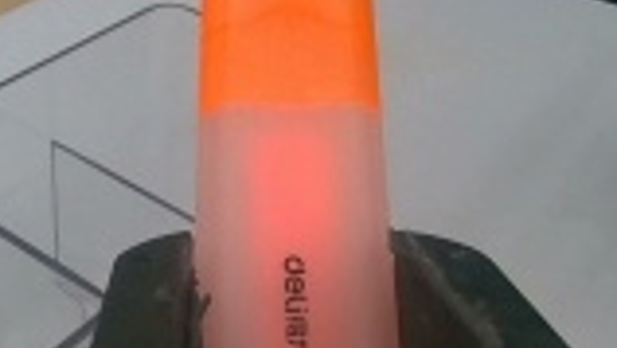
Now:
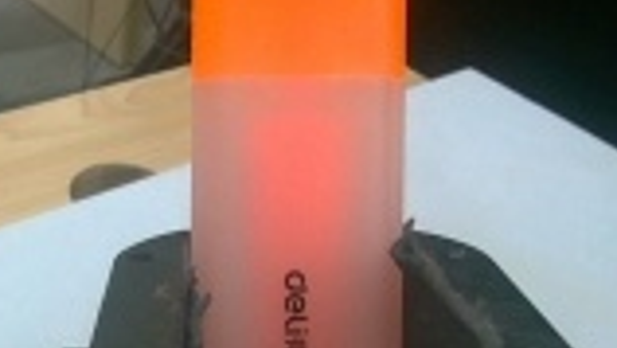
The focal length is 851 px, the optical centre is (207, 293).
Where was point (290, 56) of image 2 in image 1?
moved
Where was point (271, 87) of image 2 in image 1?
moved
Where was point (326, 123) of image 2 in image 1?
moved
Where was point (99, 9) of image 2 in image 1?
out of view
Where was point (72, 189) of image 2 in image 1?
out of view
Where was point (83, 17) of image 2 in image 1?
out of view
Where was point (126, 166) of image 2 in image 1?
out of view
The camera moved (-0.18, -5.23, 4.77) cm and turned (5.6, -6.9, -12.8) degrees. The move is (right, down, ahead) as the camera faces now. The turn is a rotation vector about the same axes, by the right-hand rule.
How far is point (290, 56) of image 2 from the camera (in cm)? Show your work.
Same point in image 1: it moved, so can't triangulate
Depth by eye ≈ 9.3 cm
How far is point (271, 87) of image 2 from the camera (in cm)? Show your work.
Same point in image 1: it moved, so can't triangulate
Depth by eye ≈ 9.3 cm
